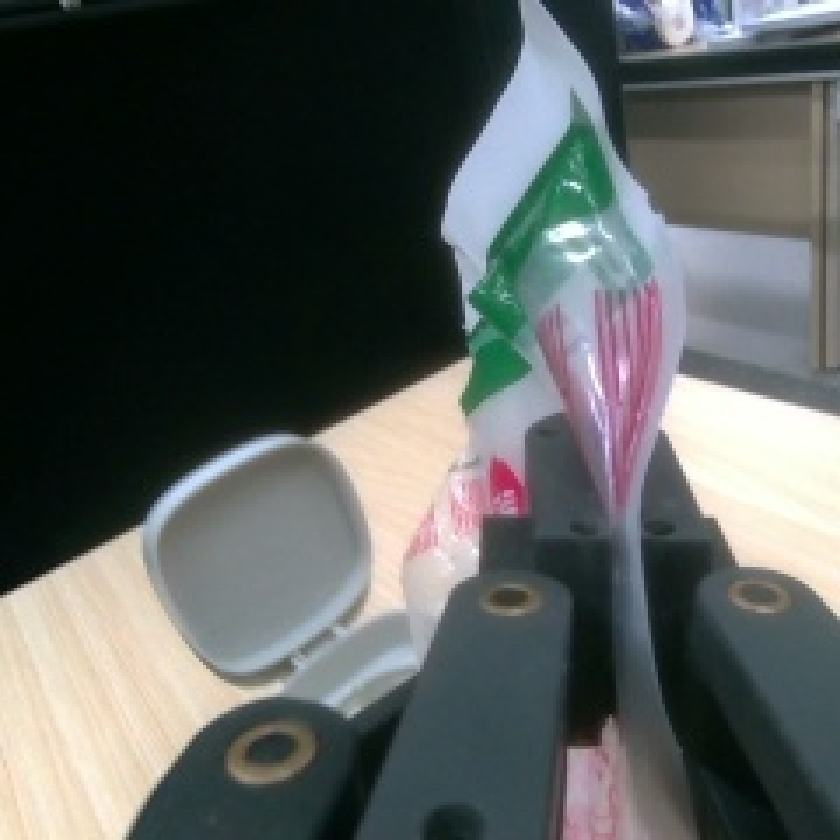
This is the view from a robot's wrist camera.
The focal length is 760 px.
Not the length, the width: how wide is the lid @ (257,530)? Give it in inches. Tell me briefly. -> The estimated width of the lid @ (257,530) is 2.9 inches.
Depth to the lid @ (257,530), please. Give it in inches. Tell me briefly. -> The camera sees the lid @ (257,530) at a depth of 10.4 inches.
